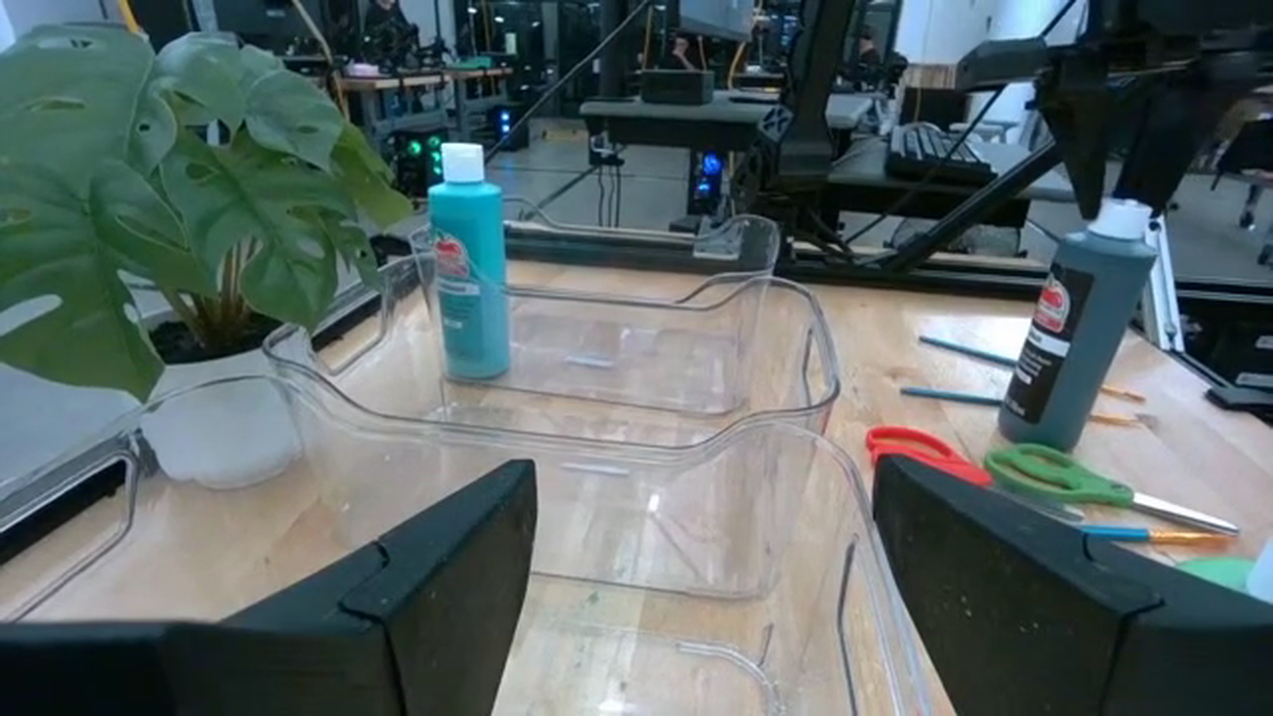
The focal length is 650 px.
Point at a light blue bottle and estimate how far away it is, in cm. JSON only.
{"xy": [466, 201], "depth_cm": 42.1}
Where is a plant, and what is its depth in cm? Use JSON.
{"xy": [213, 219], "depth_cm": 25.2}
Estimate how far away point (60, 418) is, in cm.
36.2
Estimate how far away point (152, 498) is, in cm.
35.2
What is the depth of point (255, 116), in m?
0.275
